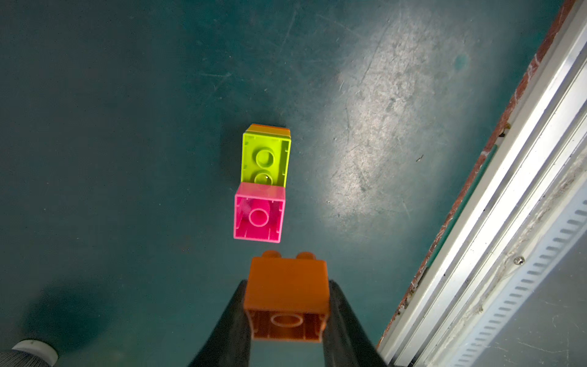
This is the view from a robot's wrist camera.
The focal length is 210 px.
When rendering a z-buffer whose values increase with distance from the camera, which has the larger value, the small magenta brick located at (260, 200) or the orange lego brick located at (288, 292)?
the small magenta brick

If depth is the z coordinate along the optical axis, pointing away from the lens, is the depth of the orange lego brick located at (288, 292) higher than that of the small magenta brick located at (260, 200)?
no

